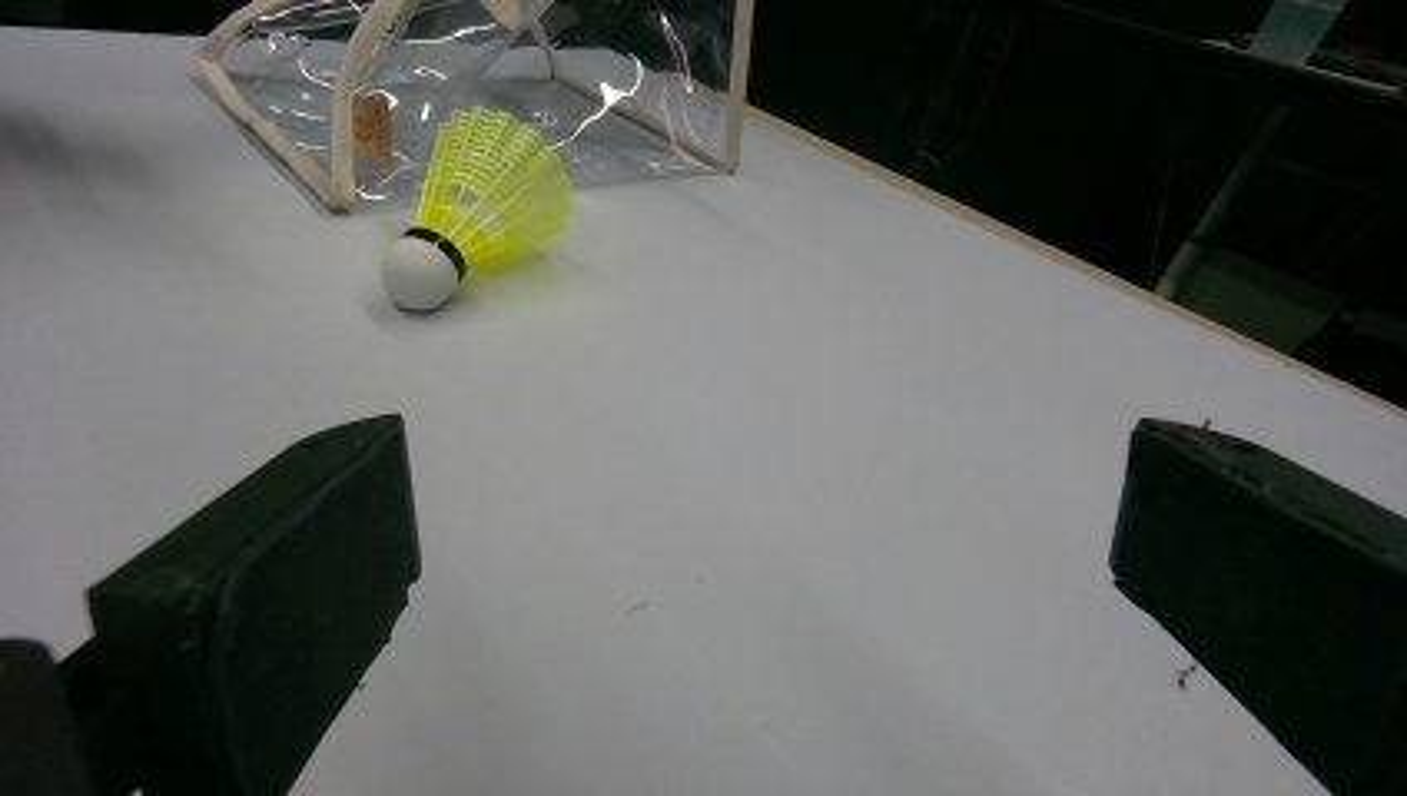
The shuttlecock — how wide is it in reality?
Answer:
The shuttlecock measures 0.047m across.
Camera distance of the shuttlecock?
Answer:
The picture puts the shuttlecock at a depth of 0.274m.
